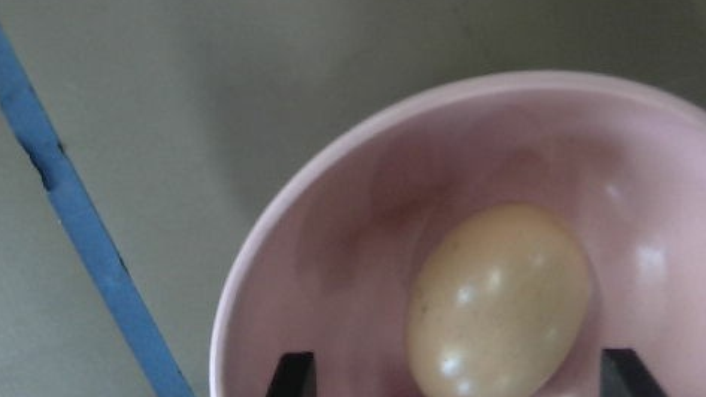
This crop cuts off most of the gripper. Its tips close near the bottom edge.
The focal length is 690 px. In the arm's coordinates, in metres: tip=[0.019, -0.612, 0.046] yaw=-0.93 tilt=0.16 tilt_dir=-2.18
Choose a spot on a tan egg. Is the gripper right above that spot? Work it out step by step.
Tan egg: at (502, 291)
Going straight down, the gripper lands at: (446, 346)
Gap right in the image ≈ 0.014 m
Gap up in the image ≈ 0.016 m
Image right, in the arm's axes = (cos(yaw), sin(yaw)) = (cos(-0.93), sin(-0.93)) = (0.598, -0.802)
Image up, in the arm's axes = (-sin(yaw), cos(yaw)) = (0.802, 0.598)
Move = gap right * image right + gap up * image up = 0.014 * (0.598, -0.802) + 0.016 * (0.802, 0.598) = (0.021, -0.002) m
New position = tip + move = (0.019, -0.612) + (0.021, -0.002) = (0.040, -0.614) m
Length of the move = sqrt(0.021^2 + (-0.002)^2) = 0.021 m
Lined up (within 0.02 m)? 0.021 >= 0.02, so no
